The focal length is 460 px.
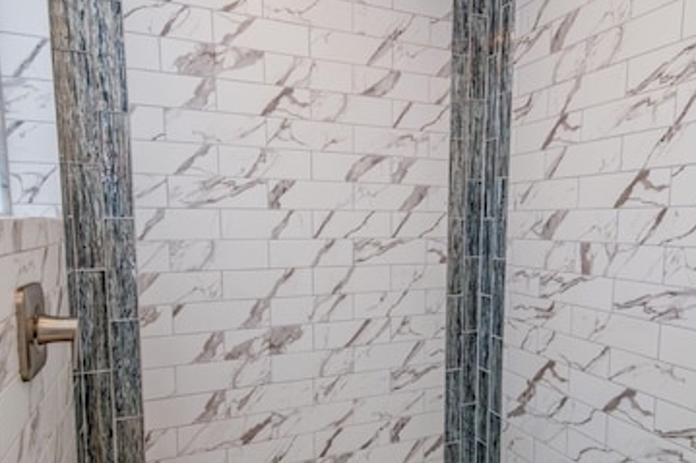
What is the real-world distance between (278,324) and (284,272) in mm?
203

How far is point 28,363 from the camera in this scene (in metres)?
0.81

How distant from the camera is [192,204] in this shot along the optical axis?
5.43 ft

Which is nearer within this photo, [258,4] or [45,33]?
[45,33]

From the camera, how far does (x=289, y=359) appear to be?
176cm

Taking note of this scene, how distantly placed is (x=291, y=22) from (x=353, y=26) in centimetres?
25

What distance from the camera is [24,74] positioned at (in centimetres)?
144

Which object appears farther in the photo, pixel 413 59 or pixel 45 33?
pixel 413 59

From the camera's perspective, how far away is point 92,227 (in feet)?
5.04

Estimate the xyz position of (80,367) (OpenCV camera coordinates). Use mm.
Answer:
(-859, 451, 1507)

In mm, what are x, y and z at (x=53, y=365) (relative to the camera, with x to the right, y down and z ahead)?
(-689, 324, 1103)

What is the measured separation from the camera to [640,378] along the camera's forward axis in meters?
1.30

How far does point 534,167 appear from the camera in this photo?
1.78 metres

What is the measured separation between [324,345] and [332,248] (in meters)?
0.39

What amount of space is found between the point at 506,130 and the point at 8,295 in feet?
5.78

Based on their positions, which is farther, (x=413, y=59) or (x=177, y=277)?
(x=413, y=59)

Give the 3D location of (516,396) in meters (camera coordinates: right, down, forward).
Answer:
(0.71, 0.70, 1.80)

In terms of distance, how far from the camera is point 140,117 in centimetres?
160

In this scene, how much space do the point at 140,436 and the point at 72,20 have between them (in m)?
1.36

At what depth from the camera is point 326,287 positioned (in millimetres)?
1819

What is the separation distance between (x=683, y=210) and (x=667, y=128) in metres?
0.24
